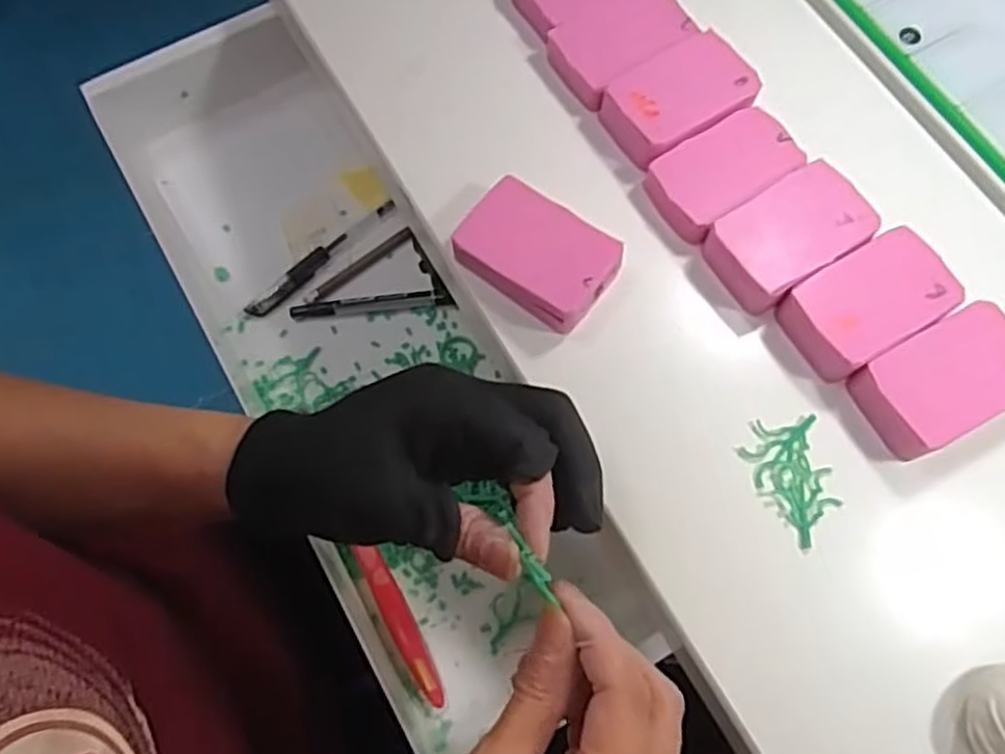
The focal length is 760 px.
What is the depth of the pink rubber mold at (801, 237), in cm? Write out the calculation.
Endpoints: (719, 279), (854, 186)
Physical size ~ 7.9 cm
Apparent size = sqrt((854 - 719)**2 + (279 - 186)**2) = 164 px
Depth = focal length * physical size / apparent size = 760 * 7.9 / 164 = 36.6 cm
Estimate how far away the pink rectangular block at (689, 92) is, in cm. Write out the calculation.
Endpoints: (612, 137), (742, 58)
Physical size ~ 7.9 cm
Apparent size = sqrt((742 - 612)**2 + (137 - 58)**2) = 152 px
Depth = focal length * physical size / apparent size = 760 * 7.9 / 152 = 39.5 cm
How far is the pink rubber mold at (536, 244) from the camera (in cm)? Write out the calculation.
Endpoints: (473, 206), (600, 295)
Physical size ~ 7.3 cm
Apparent size = sqrt((600 - 473)**2 + (295 - 206)**2) = 155 px
Depth = focal length * physical size / apparent size = 760 * 7.3 / 155 = 35.8 cm
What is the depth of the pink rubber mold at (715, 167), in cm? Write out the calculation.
Endpoints: (660, 216), (781, 124)
Physical size ~ 7.5 cm
Apparent size = sqrt((781 - 660)**2 + (216 - 124)**2) = 152 px
Depth = focal length * physical size / apparent size = 760 * 7.5 / 152 = 37.5 cm
